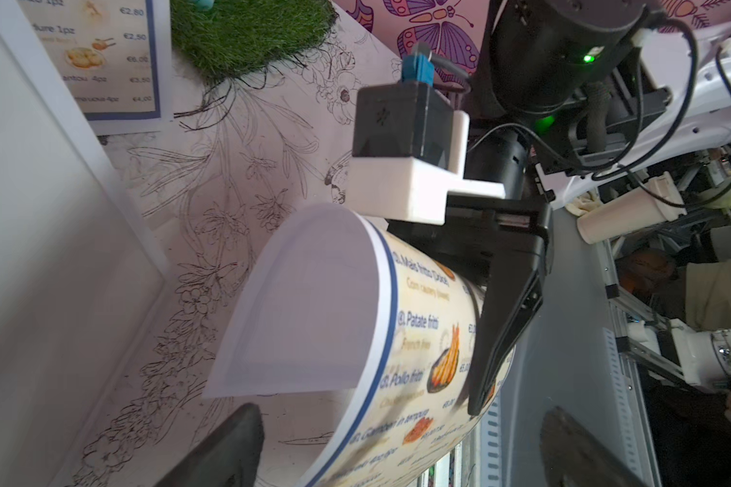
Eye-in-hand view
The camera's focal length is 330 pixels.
How far forward of the tool tip is the menu at pixel x=102, y=25, along the tool axis, in cm?
roughly 20.4 centimeters
Compute the up-down displacement of the menu at pixel x=102, y=25 from the gripper's pointing axis in the gripper frame. I need it in cm.
up 11.1 centimeters
Tell me the sideways offset of the menu at pixel x=102, y=25 relative to the end effector. I need it in cm.
left 21.1 centimeters
